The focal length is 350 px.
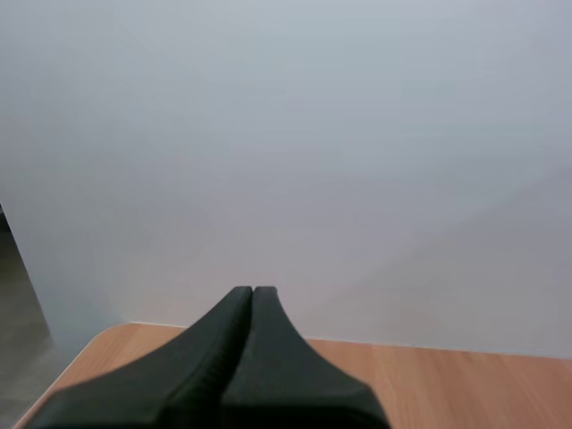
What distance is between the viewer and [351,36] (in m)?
0.359

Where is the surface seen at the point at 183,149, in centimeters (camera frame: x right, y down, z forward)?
(-13.4, -7.9, 42.8)

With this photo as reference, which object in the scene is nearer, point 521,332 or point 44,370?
point 521,332

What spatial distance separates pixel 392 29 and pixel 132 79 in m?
0.292

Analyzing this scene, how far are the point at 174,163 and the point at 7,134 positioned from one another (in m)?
0.221

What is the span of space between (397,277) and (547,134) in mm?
240

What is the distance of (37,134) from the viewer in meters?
0.438

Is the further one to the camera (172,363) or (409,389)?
(409,389)

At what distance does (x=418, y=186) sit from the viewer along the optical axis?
1.363 feet

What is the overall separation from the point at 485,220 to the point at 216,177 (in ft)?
1.106

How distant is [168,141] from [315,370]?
0.412 m

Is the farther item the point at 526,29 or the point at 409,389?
the point at 409,389

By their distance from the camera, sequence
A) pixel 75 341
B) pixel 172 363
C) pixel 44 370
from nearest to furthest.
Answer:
pixel 172 363 < pixel 75 341 < pixel 44 370

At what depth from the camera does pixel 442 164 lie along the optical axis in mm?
402

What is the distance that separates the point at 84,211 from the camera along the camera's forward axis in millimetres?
480

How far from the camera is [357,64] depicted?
369 millimetres

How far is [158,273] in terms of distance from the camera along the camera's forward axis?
0.510 meters

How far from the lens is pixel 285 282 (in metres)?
0.493

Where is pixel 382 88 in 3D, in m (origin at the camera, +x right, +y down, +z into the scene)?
(0.097, -0.136, 0.376)

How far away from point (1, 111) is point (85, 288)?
27.1 cm

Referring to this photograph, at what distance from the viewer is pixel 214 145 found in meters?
0.421

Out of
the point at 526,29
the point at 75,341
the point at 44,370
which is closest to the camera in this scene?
the point at 526,29

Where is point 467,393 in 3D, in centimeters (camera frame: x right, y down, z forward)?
(22.2, 22.8, 43.6)
